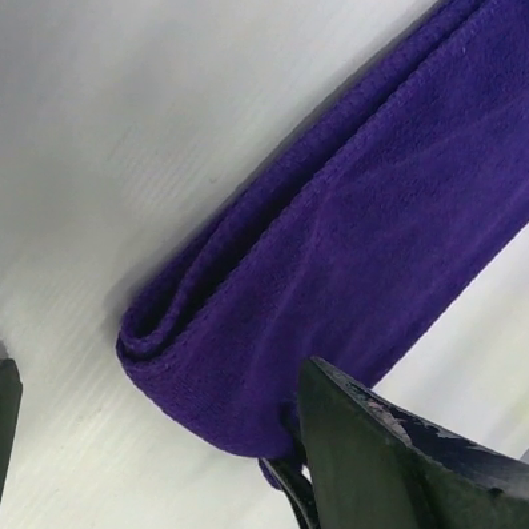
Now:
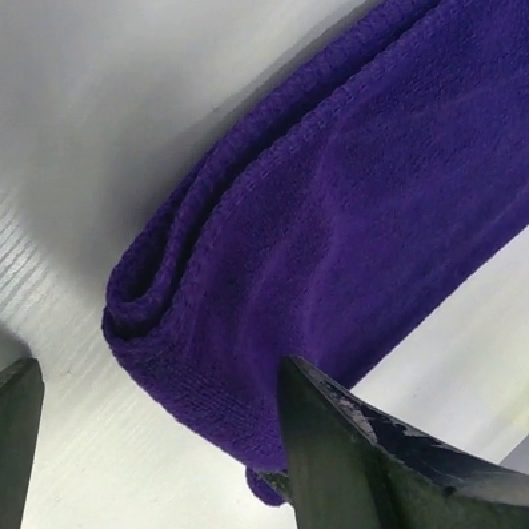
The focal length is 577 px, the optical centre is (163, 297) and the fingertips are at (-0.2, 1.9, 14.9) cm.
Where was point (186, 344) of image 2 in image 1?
[198, 369]
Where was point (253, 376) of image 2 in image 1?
[268, 390]
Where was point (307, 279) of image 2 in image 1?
[309, 306]
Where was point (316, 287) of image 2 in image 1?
[322, 311]
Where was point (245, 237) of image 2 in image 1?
[259, 286]
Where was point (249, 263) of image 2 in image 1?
[264, 305]
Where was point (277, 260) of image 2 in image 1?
[287, 299]
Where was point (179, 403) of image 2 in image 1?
[193, 418]
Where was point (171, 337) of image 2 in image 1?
[181, 371]
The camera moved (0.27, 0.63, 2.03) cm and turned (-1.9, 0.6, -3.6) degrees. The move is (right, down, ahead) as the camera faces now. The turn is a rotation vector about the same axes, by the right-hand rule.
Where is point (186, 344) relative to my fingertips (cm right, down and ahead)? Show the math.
In image 1: (198, 369)
Lens distortion: small
Without the rotation = (198, 369) rotated by (1.9, -0.6, 3.6) degrees = (188, 351)
Parallax in y = 351 - 344 = 7 px, too small to triangulate
Depth ~ 15.5 cm
Right of the camera = (x - centre x) * depth / focal length = (186 - 163) * 15.5 / 577 = 0.6 cm
Down from the camera = (y - centre y) * depth / focal length = (344 - 297) * 15.5 / 577 = 1.3 cm
Offset = (right, down, depth) - fingertips = (0.6, 1.3, 15.5) - (-0.2, 1.9, 14.9) = (0.8, -0.6, 0.6) cm
Would the fingertips close on that exact spot? maybe
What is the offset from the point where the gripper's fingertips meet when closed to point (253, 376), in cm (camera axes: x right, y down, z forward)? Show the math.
In image 1: (268, 390)
Lens distortion: small
Without the rotation = (268, 390) rotated by (1.9, -0.6, 3.6) degrees = (256, 376)
Parallax in x = 256 - 253 = 3 px, too small to triangulate
Depth ~ 18.5 cm
Right of the camera = (x - centre x) * depth / focal length = (253 - 163) * 18.5 / 577 = 2.9 cm
Down from the camera = (y - centre y) * depth / focal length = (376 - 297) * 18.5 / 577 = 2.5 cm
Offset = (right, down, depth) - fingertips = (2.9, 2.5, 18.5) - (-0.2, 1.9, 14.9) = (3.1, 0.6, 3.6) cm
Would the fingertips close on that exact spot? no
